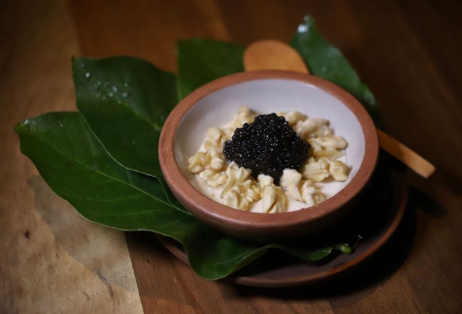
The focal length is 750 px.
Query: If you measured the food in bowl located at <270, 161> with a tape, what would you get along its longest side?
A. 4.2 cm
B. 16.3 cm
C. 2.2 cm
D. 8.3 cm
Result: D
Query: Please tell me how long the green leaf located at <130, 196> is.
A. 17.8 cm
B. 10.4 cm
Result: A
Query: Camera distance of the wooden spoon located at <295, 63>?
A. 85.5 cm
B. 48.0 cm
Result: B
